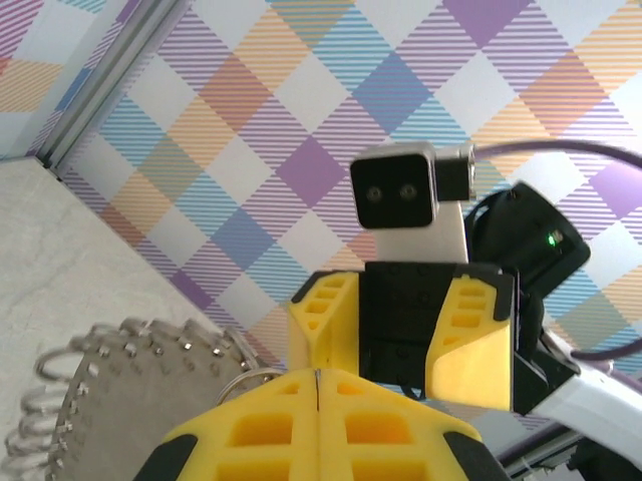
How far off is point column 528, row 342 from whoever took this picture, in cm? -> 27.9 cm
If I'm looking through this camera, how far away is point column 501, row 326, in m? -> 0.140 m
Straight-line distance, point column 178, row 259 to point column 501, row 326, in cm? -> 68.4 cm
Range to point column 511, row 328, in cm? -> 14.8 cm
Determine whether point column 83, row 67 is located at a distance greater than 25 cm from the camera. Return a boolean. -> true
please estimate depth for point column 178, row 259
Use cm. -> 74.1 cm
